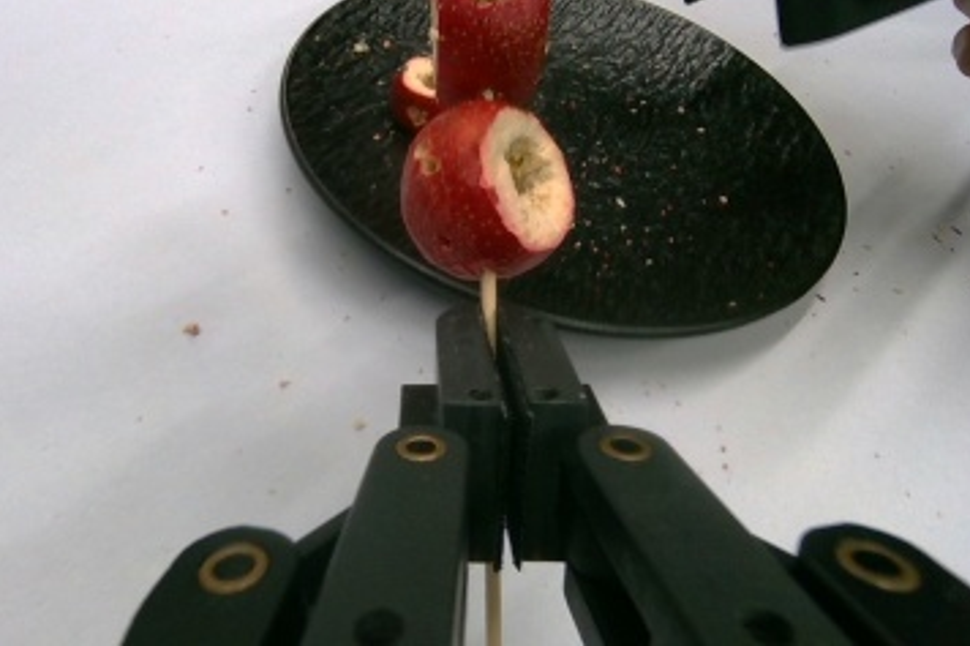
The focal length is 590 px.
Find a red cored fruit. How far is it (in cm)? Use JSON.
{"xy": [486, 186], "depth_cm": 7.9}
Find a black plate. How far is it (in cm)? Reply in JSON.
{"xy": [701, 243], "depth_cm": 20.1}
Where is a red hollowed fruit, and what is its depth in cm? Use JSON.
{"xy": [412, 85], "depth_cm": 20.5}
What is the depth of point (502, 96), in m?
0.093
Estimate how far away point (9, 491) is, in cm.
13.8
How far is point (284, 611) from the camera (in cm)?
5.4
